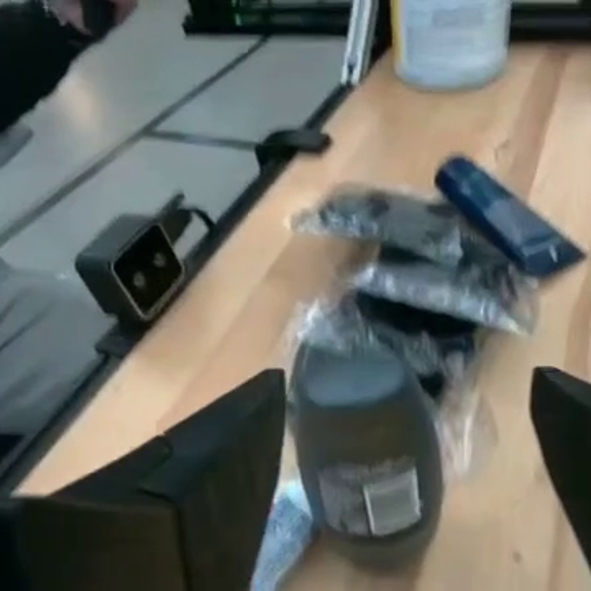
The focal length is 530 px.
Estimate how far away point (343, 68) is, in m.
0.525
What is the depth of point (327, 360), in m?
0.154
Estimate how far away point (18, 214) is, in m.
2.027
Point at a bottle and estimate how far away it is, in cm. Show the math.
Position in the image: (448, 32)
Endpoints: (393, 45), (508, 45)
Span in pixels = 508 - 393 = 115 px
Actual span ≈ 10.3 cm
Depth = focal length * actual span / span in pixels = 530 * 10.3 / 115 = 47.5 cm
